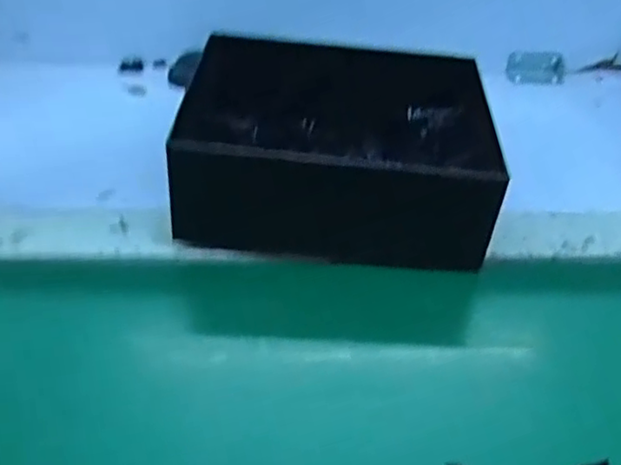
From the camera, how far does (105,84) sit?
27.14 inches

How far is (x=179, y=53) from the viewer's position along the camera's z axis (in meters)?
0.727

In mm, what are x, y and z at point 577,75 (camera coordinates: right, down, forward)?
(294, -173, 737)

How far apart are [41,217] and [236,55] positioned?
0.206 m

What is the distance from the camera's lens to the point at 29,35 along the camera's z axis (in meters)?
0.732

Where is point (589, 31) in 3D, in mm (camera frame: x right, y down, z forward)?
(354, -255, 847)

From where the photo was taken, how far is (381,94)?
23.92 inches

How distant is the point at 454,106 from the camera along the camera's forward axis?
58.9 centimetres

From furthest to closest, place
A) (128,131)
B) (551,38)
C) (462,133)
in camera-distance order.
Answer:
(551,38) > (128,131) > (462,133)

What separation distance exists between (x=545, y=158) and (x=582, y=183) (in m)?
0.049

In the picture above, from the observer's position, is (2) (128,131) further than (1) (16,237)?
Yes

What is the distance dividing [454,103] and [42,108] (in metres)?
0.387

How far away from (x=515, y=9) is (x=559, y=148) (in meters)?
0.286

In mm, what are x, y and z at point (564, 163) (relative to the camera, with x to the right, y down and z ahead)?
(263, -71, 692)

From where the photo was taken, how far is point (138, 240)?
1.685ft

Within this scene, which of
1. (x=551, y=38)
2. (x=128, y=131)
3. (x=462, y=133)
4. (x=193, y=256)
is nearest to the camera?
(x=193, y=256)

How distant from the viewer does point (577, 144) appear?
69.5cm

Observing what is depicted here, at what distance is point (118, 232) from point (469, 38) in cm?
62.0

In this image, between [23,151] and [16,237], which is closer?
[16,237]

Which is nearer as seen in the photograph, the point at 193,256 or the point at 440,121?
the point at 193,256

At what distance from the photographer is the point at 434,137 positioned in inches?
22.94

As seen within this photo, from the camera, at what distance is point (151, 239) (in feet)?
1.689

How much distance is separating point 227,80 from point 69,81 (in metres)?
0.210
